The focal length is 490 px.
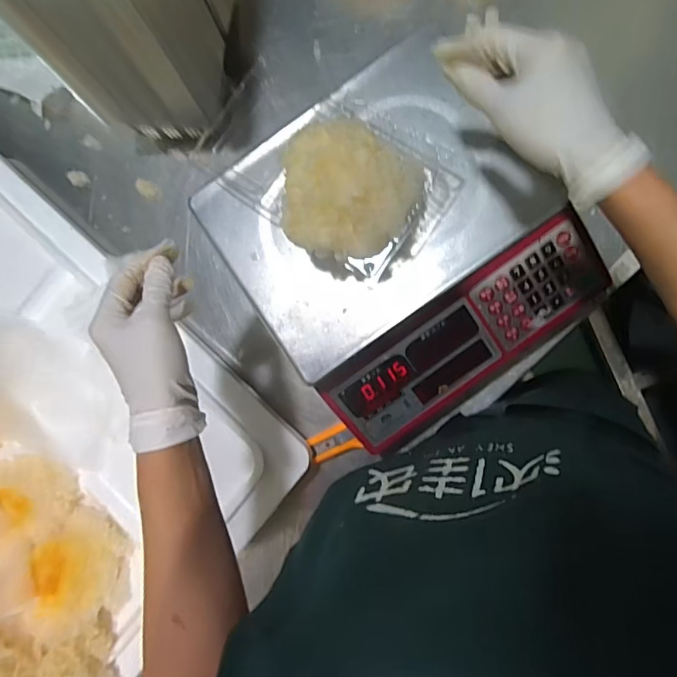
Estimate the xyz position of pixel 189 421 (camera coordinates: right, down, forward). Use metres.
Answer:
(-0.105, 0.058, 0.362)

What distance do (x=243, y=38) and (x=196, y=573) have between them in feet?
1.897

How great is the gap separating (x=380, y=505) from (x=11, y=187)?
0.608 meters

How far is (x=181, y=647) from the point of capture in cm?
35.3

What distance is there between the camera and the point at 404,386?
19.04 inches

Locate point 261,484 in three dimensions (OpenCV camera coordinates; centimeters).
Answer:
(-7.9, 15.2, 53.4)

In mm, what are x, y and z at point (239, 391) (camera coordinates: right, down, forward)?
(-107, 57, 555)

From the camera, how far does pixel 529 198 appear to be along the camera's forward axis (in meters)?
0.419

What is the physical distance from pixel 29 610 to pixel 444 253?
546mm

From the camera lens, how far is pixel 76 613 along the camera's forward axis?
0.540m

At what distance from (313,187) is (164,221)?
29.7cm

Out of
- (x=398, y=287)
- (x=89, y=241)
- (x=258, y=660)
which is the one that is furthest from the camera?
(x=89, y=241)

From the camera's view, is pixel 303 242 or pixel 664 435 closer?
pixel 303 242

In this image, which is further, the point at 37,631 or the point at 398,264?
the point at 37,631

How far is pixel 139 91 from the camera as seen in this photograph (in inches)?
20.00

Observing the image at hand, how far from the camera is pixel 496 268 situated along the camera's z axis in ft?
1.471

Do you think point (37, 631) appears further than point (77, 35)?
Yes

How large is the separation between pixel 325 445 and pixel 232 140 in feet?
1.221

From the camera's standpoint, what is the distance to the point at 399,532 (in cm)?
29.5

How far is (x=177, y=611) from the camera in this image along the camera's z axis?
0.354 meters

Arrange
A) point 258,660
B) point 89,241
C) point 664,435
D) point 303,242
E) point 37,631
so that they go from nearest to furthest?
point 258,660, point 303,242, point 37,631, point 89,241, point 664,435

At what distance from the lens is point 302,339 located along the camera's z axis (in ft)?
1.481

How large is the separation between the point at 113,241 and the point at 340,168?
14.39 inches
